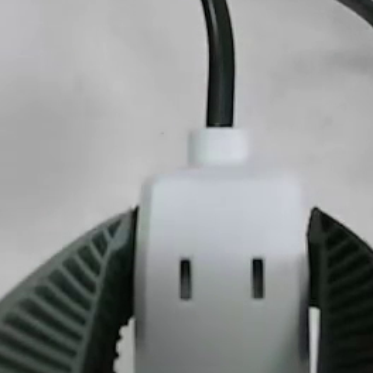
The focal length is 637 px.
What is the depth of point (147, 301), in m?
0.109
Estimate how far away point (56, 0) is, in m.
0.188
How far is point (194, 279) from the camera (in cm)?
10.9
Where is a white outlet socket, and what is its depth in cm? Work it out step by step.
Pixel: (219, 345)
Edges: (134, 292), (305, 292)
Size in pixels = 305 - 134 = 171 px
Real size: about 2.9 cm
Distance = focal length * real size / size in pixels = 637 * 2.9 / 171 = 10.8 cm
